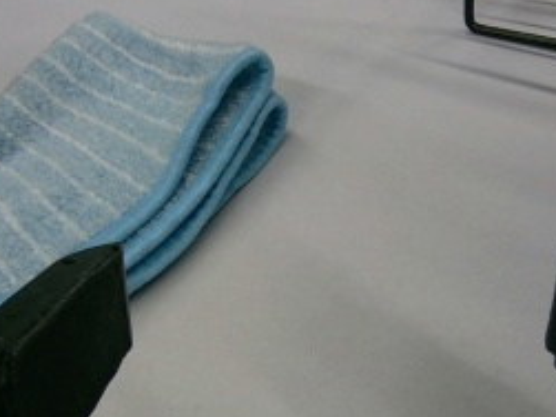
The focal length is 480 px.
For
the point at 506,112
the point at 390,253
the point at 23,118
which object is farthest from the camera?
the point at 23,118

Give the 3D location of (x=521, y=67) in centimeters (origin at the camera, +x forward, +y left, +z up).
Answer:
(20.4, -10.4, 6.0)

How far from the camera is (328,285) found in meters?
0.163

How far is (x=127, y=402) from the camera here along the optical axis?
155 mm

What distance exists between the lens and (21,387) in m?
0.062

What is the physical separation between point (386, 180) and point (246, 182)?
58mm

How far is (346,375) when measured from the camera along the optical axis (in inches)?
5.56

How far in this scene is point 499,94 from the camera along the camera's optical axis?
19.7 cm

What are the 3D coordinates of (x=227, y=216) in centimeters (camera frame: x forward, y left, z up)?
(19.6, 2.0, -0.3)

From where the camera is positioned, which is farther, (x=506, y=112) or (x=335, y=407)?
(x=506, y=112)

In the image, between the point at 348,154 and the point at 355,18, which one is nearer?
the point at 348,154

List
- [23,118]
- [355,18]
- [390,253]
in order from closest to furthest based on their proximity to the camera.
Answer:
1. [390,253]
2. [23,118]
3. [355,18]

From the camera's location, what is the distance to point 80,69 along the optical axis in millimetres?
243

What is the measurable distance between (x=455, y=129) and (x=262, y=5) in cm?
16.0

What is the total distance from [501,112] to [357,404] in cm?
12.9

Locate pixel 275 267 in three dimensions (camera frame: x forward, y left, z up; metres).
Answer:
(0.173, 0.001, -0.021)

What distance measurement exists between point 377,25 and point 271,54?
0.188 feet

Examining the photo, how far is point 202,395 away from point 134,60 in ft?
0.536

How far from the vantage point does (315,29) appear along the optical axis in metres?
0.264

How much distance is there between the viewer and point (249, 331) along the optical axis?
16.0 cm

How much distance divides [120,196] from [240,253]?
2.04 inches

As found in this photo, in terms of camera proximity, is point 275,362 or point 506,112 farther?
point 506,112

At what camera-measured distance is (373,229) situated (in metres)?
0.172
